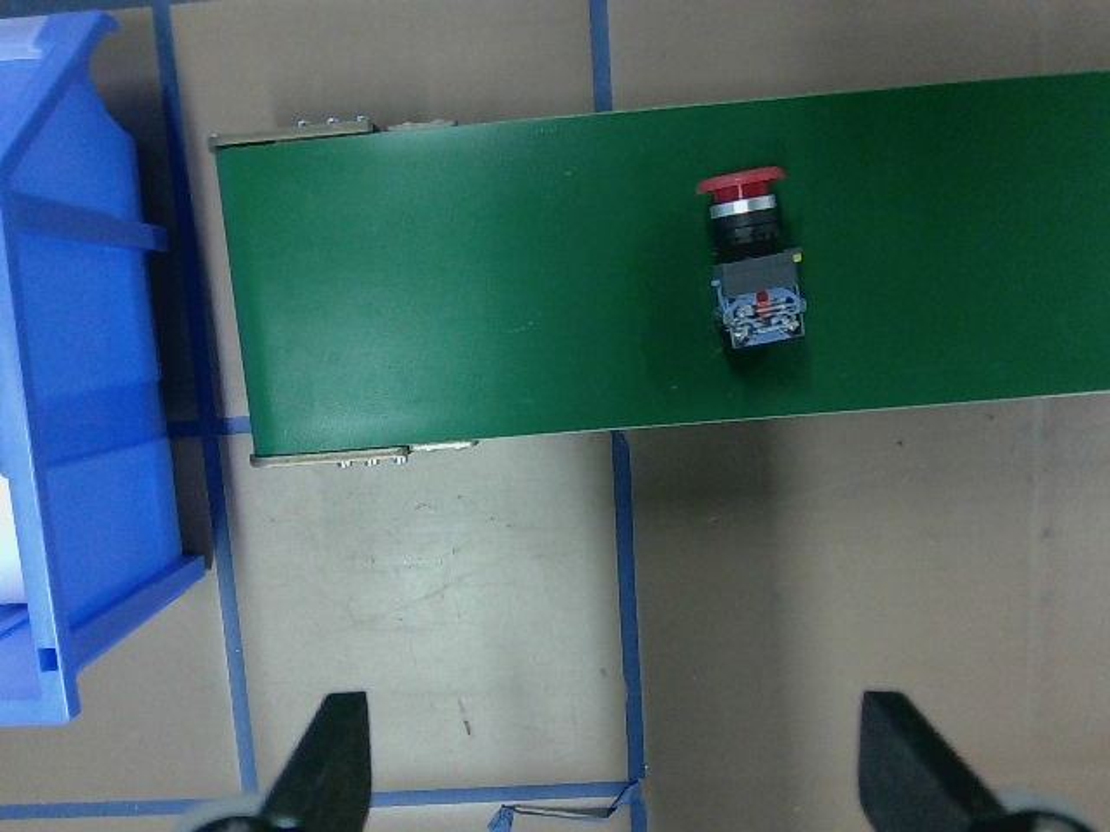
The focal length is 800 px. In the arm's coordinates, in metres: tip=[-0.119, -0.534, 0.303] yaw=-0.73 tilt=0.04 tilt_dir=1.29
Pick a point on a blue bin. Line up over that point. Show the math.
Blue bin: at (94, 562)
Where the gripper would land: (593, 475)
Error right in the image ≈ -0.240 m
Error up in the image ≈ -0.024 m
Image right, in the arm's axes = (cos(yaw), sin(yaw)) = (cos(-0.73), sin(-0.73)) = (0.745, -0.667)
Image up, in the arm's axes = (-sin(yaw), cos(yaw)) = (0.667, 0.745)
Move = error right · image right + error up · image up = -0.240 · (0.745, -0.667) + (-0.024) · (0.667, 0.745) = (-0.195, 0.142) m
Goal = tip + move = (-0.119, -0.534) + (-0.195, 0.142) = (-0.314, -0.392) m
Distance to move = √((-0.195)² + 0.142²) = 0.241 m
Lined up before the move (within 0.02 m)? 0.241 ≥ 0.02, so no
